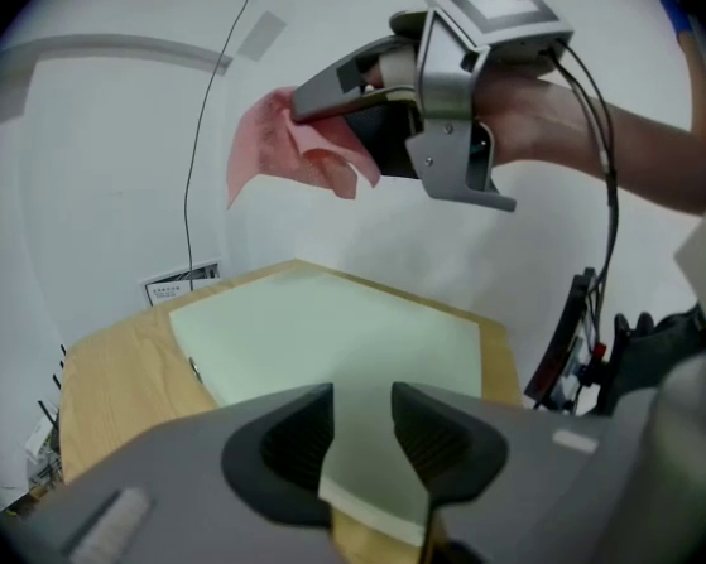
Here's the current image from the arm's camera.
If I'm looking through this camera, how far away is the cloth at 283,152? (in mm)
151 mm
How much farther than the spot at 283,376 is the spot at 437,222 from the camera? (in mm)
224 mm
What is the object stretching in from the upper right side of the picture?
It is a person's arm with a grey gripper device mounted on the hand.
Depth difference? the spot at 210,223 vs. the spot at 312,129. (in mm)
468 mm
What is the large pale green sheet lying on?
The pale green sheet is lying on a wooden table.
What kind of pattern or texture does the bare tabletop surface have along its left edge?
Light wood grain
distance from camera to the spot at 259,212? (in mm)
644 mm
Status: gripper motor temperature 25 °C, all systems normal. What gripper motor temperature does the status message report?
25 °C
